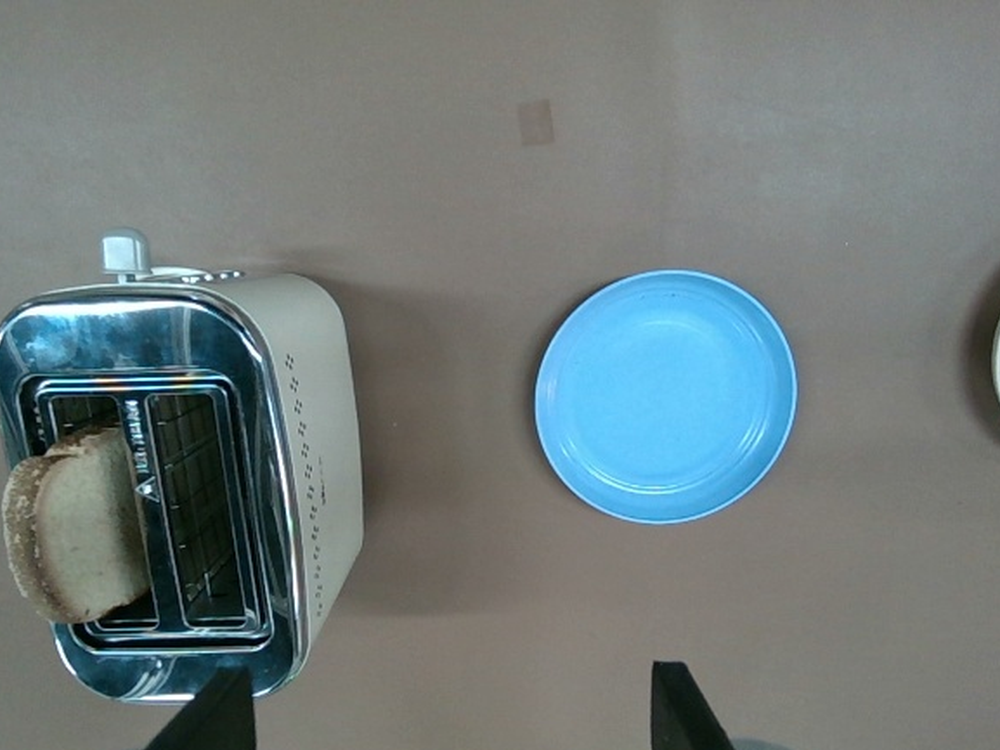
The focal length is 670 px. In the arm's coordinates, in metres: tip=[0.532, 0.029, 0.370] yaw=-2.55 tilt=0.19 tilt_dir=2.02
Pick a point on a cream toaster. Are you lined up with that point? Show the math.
Cream toaster: pixel (312, 477)
Going straight down, the gripper lands at: (498, 368)
Offset right in the picture ≈ -0.111 m
Offset up in the picture ≈ -0.038 m
Picture right, in the arm's axes = (cos(yaw), sin(yaw)) = (cos(-2.55), sin(-2.55)) = (-0.830, -0.558)
Picture up, in the arm's axes = (-sin(yaw), cos(yaw)) = (0.558, -0.830)
Move = offset right · picture right + offset up · picture up = -0.111 · (-0.830, -0.558) + (-0.038) · (0.558, -0.830) = (0.071, 0.093) m
Goal = tip + move = (0.532, 0.029) + (0.071, 0.093) = (0.603, 0.122) m
Length of the move = √(0.071² + 0.093²) = 0.117 m
Lined up (within 0.02 m)? 0.117 ≥ 0.02, so no
